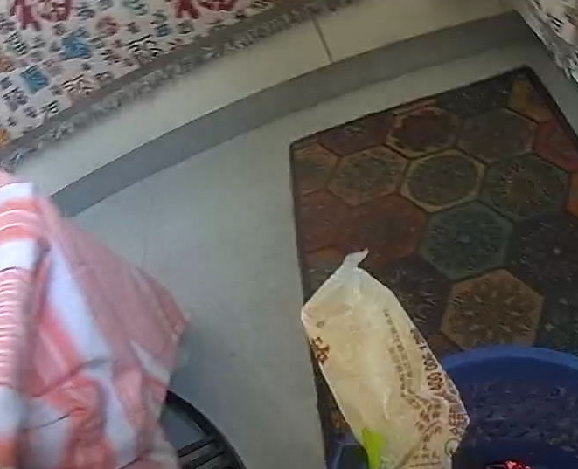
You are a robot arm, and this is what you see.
**Question:** Tell me how far into the scene point (45, 452) sits, measured from the camera. Answer in millimeters. No need to be exact. Tell me briefly.
**Answer:** Somewhere near 324 millimetres.

**Question:** closest to cam between point (440, 371) and point (535, 73)? Answer in a sentence.
**Answer:** It's point (440, 371).

**Question:** Distance of point (39, 352) from the lens (millimeters)? No need to be exact. Answer in a sentence.
**Answer:** The camera is 352 millimetres from point (39, 352).

**Question:** From the camera, how far is point (279, 263) (millimeters)? No need to be exact. Tell me briefly.
**Answer:** Depth: 829 millimetres.

**Question:** What's the range from the camera to point (393, 320) (millimeters)? No need to be exact. Tell me briefly.
**Answer:** 127 millimetres.

**Question:** depth from camera for point (515, 10)
Answer in millimeters. No need to be exact. Answer in a sentence.
**Answer:** It's 853 millimetres away.

**Question:** Tell me the distance between point (440, 371) and point (39, 352). Answer in millimeters. No need to be exact. Tell me briefly.
**Answer:** Straight line: 319 millimetres.

